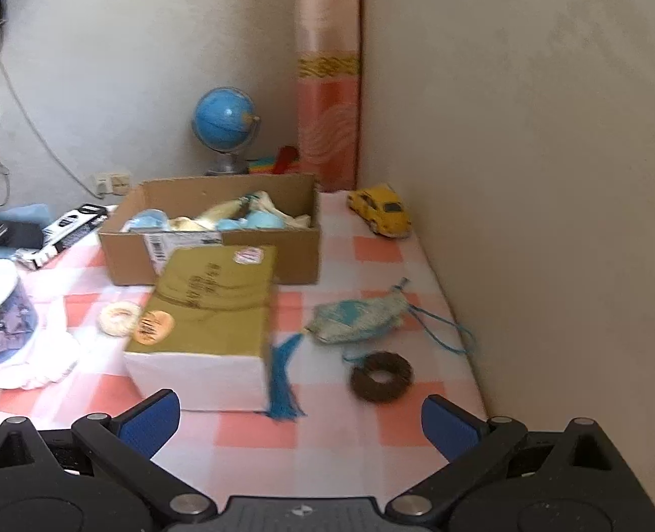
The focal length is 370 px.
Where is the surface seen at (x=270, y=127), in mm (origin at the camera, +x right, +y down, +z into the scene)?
(-198, -500, 1281)

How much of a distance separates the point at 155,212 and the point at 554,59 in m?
0.380

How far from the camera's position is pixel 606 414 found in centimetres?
13.6

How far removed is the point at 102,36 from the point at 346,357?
1.425 meters

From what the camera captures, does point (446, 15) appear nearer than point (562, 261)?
No

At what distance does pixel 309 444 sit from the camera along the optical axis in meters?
0.226

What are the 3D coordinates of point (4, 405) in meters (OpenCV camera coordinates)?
(-0.283, 0.114, 0.222)

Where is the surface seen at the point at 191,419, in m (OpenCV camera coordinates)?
(-0.096, 0.107, 0.239)

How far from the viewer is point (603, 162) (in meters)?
0.147

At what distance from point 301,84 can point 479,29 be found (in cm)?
65.9

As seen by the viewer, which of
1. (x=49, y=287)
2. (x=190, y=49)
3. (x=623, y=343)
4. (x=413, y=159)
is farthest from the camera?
(x=190, y=49)

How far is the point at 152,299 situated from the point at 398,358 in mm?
189

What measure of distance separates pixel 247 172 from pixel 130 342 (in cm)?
104.6

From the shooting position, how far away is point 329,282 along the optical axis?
1.243ft

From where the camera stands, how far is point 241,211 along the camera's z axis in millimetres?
449

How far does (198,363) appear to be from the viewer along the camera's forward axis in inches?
8.52

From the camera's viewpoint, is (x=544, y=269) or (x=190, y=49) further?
(x=190, y=49)

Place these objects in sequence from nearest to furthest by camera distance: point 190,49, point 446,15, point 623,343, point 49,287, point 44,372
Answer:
point 623,343 < point 44,372 < point 446,15 < point 49,287 < point 190,49

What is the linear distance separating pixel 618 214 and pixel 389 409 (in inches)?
7.70

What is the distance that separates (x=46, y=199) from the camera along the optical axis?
4.300 feet

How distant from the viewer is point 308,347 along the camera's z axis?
30.1 centimetres

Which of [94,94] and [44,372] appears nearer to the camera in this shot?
[44,372]

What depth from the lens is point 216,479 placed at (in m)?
0.201
